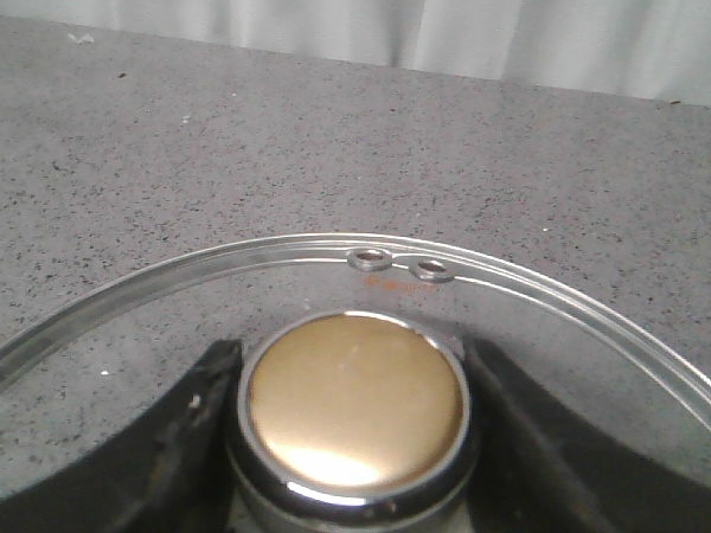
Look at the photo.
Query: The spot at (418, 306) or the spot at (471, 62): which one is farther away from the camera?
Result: The spot at (471, 62)
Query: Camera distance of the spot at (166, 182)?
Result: 375 millimeters
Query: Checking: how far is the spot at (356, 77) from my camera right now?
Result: 519 millimeters
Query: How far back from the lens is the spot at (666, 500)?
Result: 61 millimeters
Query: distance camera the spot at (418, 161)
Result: 411 millimeters
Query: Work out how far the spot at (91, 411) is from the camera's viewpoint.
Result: 187 millimeters
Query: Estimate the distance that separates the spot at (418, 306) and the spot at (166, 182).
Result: 223 millimeters
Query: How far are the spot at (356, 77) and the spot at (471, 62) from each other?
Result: 101 millimeters
